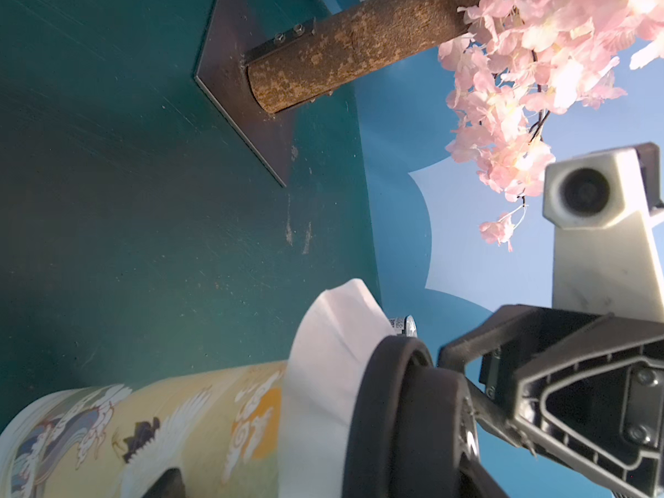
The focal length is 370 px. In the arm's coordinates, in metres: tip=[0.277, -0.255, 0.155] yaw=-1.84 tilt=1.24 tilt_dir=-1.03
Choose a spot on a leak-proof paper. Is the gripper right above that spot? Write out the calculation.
Leak-proof paper: at (313, 417)
Where the gripper would land: (85, 430)
Error right in the image ≈ -0.016 m (measured in the arm's xy plane; from this camera angle, the point appears right of the landing spot)
Error up in the image ≈ 0.011 m
Image right, in the arm's axes = (cos(yaw), sin(yaw)) = (cos(-1.84), sin(-1.84)) = (-0.266, -0.964)
Image up, in the arm's axes = (-sin(yaw), cos(yaw)) = (0.964, -0.266)
Move = error right * image right + error up * image up = -0.016 * (-0.266, -0.964) + 0.011 * (0.964, -0.266) = (0.015, 0.012) m
Goal = tip + move = (0.277, -0.255) + (0.015, 0.012) = (0.292, -0.243) m
Distance to move = sqrt(0.015^2 + 0.012^2) = 0.019 m
Lined up (within 0.02 m)? 0.019 < 0.02, so yes
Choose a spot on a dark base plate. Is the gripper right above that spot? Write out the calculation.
Dark base plate: at (238, 91)
Where the gripper would land: (85, 430)
Error right in the image ≈ 0.124 m
Error up in the image ≈ 0.242 m
Image right, in the arm's axes = (cos(yaw), sin(yaw)) = (cos(-1.84), sin(-1.84)) = (-0.266, -0.964)
Image up, in the arm's axes = (-sin(yaw), cos(yaw)) = (0.964, -0.266)
Move = error right * image right + error up * image up = 0.124 * (-0.266, -0.964) + 0.242 * (0.964, -0.266) = (0.200, -0.184) m
Goal = tip + move = (0.277, -0.255) + (0.200, -0.184) = (0.477, -0.439) m
Distance to move = sqrt(0.200^2 + (-0.184)^2) = 0.272 m
Lined up (within 0.02 m)? 0.272 >= 0.02, so no
